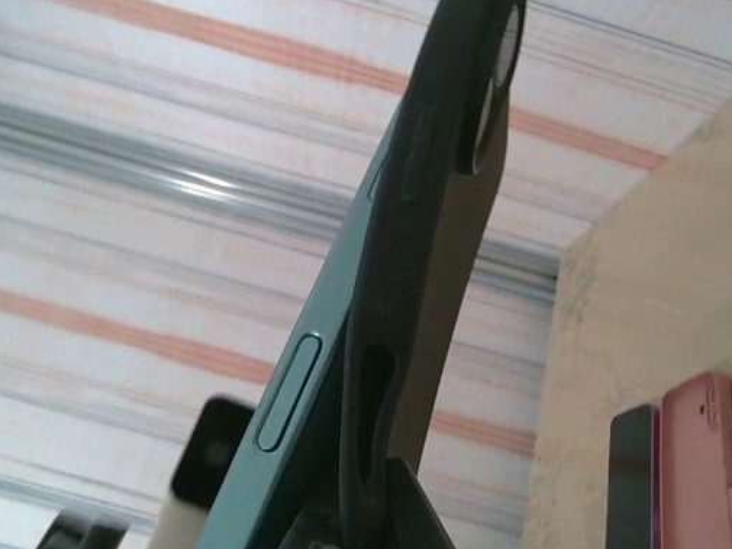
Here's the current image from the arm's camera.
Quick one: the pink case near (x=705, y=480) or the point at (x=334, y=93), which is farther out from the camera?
Looks like the point at (x=334, y=93).
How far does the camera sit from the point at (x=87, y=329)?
Close to 787 mm.
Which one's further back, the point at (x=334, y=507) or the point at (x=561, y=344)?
I'd go with the point at (x=561, y=344).
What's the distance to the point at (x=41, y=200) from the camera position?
About 847 mm.
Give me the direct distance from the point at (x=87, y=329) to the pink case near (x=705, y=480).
That's roughly 742 mm.
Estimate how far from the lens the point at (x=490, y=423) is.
Estimated at 801 mm.
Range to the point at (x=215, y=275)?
About 835 mm.
